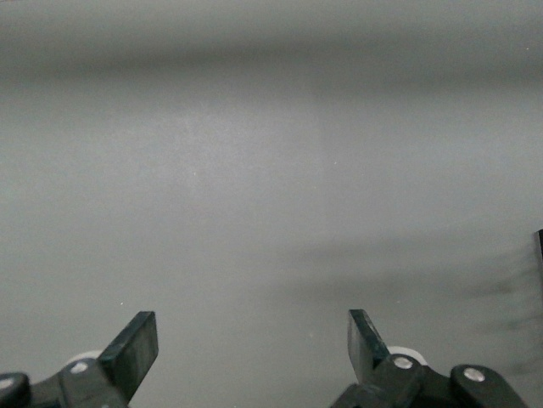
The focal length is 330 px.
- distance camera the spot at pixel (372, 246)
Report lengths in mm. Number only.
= 544
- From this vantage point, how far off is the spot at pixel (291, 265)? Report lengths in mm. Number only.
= 546
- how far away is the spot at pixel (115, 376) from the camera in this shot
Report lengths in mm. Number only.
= 115
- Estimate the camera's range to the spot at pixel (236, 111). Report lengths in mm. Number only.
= 528
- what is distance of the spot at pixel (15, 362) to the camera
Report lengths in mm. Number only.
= 556
